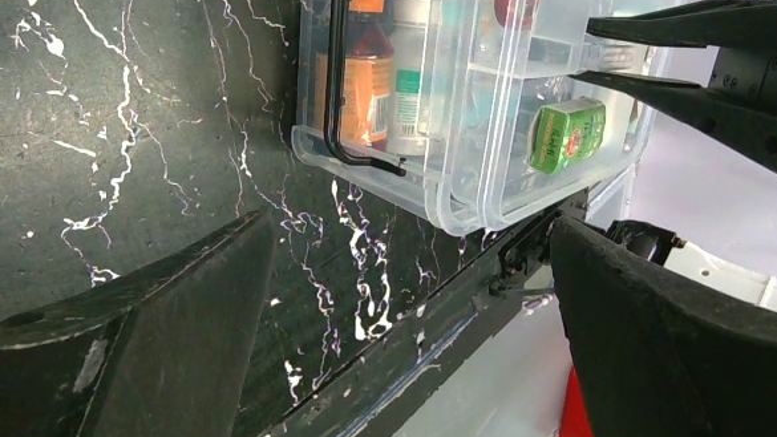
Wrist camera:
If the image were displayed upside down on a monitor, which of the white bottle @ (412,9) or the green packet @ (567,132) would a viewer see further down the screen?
the white bottle

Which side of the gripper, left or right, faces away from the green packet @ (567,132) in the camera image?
left

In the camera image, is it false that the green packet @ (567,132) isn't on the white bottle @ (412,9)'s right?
yes

